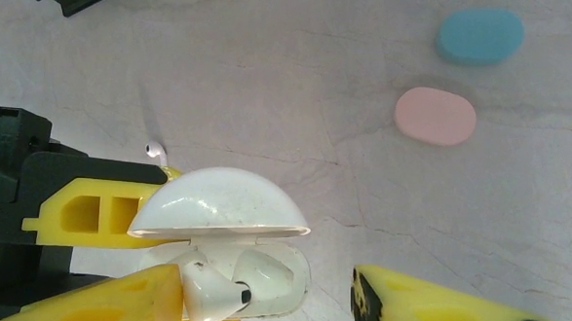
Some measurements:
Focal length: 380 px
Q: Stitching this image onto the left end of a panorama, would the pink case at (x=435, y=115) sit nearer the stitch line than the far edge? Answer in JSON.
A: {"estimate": "yes"}
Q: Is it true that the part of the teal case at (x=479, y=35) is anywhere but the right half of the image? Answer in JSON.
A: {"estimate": "no"}
